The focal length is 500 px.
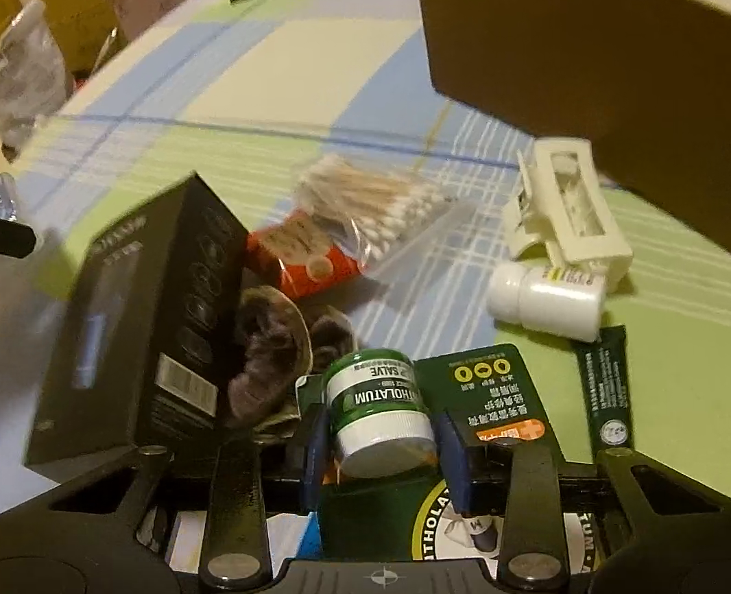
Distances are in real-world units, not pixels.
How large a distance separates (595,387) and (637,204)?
12.1 cm

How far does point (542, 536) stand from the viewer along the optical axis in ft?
0.21

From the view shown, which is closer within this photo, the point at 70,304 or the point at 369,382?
the point at 369,382

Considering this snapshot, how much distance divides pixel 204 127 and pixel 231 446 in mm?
332

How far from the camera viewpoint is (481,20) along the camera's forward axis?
0.825 ft

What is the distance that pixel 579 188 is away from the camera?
22.7 cm

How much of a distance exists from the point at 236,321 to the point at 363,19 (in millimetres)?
347

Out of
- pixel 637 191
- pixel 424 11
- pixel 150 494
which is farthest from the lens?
pixel 424 11

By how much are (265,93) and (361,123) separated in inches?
4.01

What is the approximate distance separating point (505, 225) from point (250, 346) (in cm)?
13.9

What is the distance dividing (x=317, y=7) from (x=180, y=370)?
0.44 meters

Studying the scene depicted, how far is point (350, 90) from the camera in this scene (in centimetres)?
35.4

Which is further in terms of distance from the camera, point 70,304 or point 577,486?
point 70,304

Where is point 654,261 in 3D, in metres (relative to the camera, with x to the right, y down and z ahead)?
(0.141, -0.017, 0.222)

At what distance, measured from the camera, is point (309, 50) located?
407mm

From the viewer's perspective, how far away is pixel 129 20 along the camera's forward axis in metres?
1.02

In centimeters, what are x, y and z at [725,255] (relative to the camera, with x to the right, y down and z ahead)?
(18.3, -2.1, 21.5)

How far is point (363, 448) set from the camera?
5.10 inches

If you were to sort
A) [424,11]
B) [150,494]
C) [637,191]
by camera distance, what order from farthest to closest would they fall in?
[424,11], [637,191], [150,494]

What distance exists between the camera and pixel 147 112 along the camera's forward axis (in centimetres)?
40.4

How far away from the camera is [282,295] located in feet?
0.66

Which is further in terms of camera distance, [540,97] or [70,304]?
[540,97]

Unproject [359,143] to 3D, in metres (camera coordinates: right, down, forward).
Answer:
(-0.004, -0.097, 0.315)
